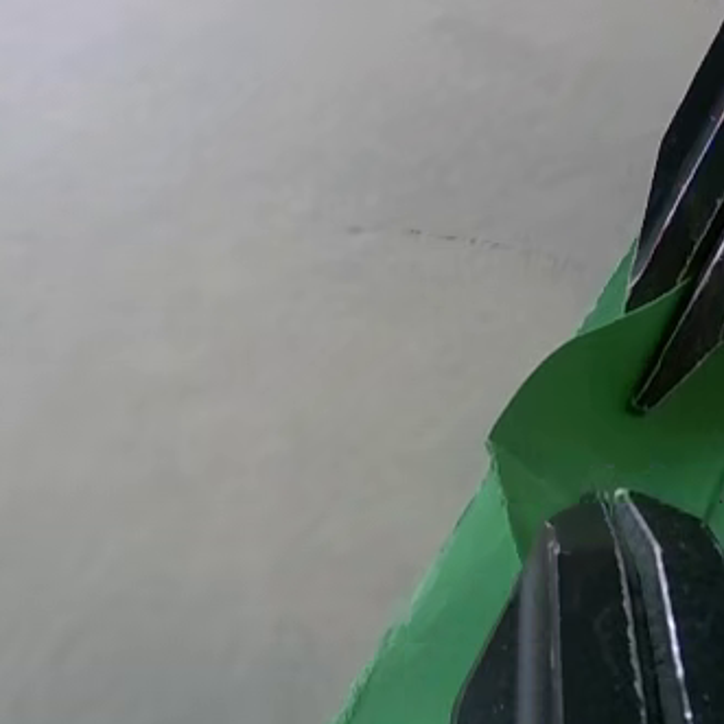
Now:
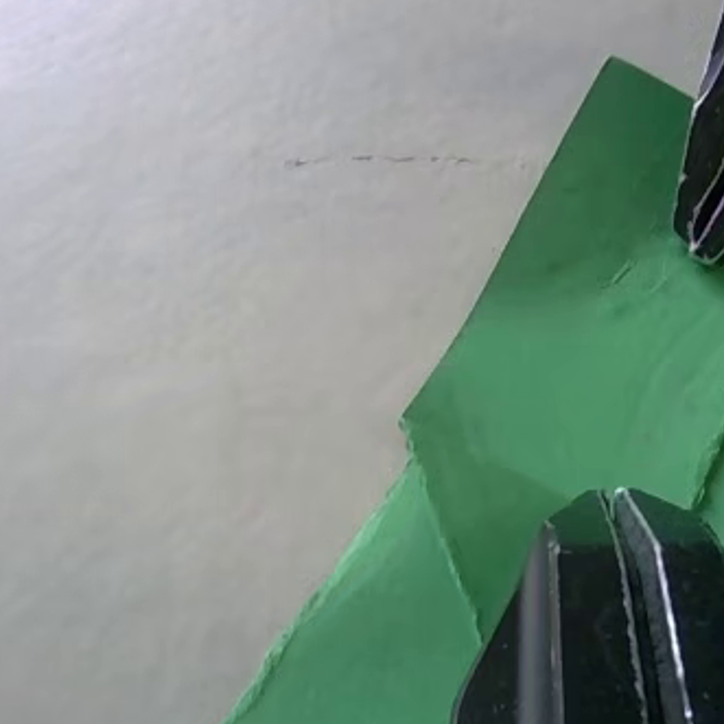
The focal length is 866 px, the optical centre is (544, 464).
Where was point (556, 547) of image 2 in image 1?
on the gripper
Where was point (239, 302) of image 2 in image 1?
[309, 348]
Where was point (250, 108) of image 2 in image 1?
[312, 174]
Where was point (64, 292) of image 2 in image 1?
[152, 322]
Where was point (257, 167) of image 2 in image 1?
[320, 229]
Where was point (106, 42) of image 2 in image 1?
[179, 97]
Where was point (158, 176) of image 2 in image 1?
[232, 226]
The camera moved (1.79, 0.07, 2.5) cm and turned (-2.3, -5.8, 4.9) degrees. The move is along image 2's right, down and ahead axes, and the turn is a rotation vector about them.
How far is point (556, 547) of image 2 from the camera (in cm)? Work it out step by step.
Same point in image 1: it moves with the camera, so can't triangulate
Depth by eye ≈ 7.9 cm
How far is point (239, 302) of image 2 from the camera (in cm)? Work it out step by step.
Same point in image 1: (309, 348)
Lens distortion: small
With the camera's turn undone = (309, 348) rotated by (2.3, 5.8, -4.9) degrees = (389, 332)
Parallax in x = 389 − 239 = 150 px
Pixels from centre = 389 − 544 = -155 px
Depth = (focal length × move right − pixels from centre × move ahead) / parallax = (866 × 1.79 − (-155) × 2.5) / 150 = (1550.14 − (-387.5)) / 150 = 1937.64 / 150 = 12.9 cm
